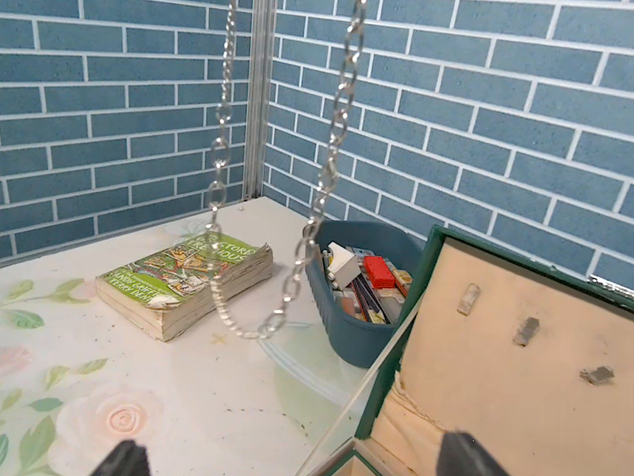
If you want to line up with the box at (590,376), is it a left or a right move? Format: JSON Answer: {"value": "right"}
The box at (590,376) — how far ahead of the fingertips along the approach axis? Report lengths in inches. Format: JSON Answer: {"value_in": 5.0}
